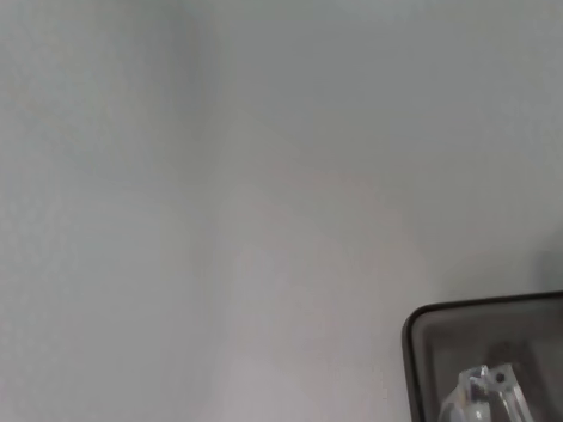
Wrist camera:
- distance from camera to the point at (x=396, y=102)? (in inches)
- 9.9in
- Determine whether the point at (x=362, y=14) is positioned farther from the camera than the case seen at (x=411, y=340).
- yes
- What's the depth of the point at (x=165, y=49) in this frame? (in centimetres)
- 26.2cm
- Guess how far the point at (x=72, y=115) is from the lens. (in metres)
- 0.258m
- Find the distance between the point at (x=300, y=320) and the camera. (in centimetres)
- 23.3cm
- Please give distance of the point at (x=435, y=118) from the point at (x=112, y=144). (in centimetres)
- 11.2cm
